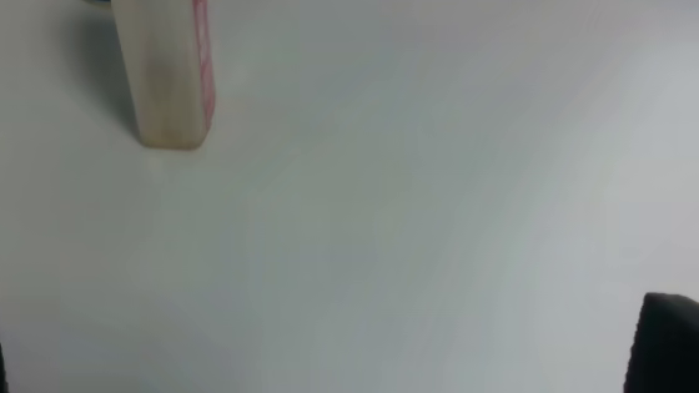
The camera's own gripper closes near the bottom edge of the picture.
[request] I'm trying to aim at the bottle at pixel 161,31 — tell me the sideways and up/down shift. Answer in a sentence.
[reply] Move 68 mm to the left and 5 mm up.
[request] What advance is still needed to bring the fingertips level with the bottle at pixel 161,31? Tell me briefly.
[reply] Roughly 262 mm ahead of the tips.
